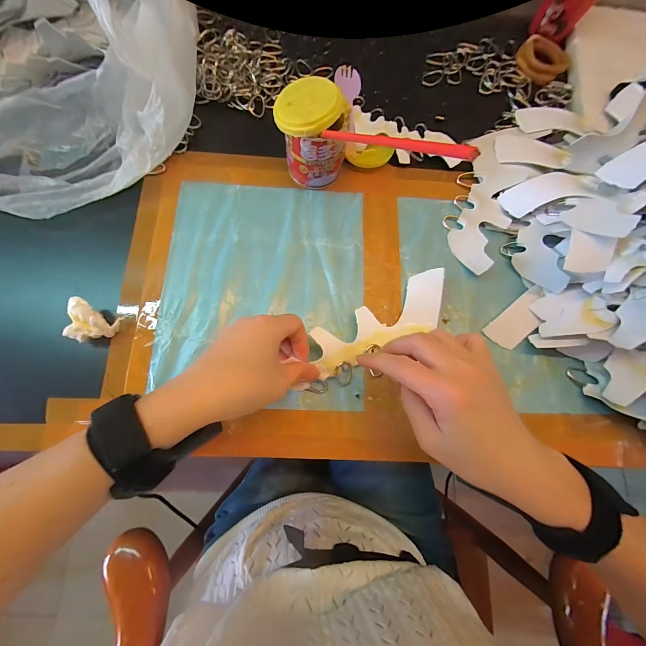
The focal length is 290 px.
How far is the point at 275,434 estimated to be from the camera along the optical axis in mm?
283

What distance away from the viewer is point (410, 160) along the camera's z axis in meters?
0.351

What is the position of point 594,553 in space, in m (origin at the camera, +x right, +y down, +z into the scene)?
(0.173, 0.147, 0.186)

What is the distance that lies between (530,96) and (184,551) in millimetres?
815

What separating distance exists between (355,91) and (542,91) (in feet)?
0.834

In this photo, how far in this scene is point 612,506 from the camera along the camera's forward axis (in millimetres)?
186

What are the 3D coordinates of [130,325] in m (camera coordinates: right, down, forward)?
(-0.197, 0.003, 0.298)

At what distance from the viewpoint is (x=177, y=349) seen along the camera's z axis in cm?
29.3

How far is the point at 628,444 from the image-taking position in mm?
289

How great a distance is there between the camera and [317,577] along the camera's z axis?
27.6 cm

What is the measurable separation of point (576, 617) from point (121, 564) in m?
0.521

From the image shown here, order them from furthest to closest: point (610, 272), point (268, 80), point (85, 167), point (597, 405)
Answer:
point (268, 80)
point (85, 167)
point (597, 405)
point (610, 272)

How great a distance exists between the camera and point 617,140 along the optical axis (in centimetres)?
28.3

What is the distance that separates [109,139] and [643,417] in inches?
24.29

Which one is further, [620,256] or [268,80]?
[268,80]

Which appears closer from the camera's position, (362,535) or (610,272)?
(610,272)

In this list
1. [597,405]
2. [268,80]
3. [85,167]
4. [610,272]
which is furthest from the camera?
[268,80]

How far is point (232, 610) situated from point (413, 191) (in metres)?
0.453

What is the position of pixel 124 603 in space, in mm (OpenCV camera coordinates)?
(-216, 304, 316)

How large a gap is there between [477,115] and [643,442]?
0.413m

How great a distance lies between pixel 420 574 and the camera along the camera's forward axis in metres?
0.290

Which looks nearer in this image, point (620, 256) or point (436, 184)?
point (620, 256)

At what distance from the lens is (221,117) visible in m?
0.362
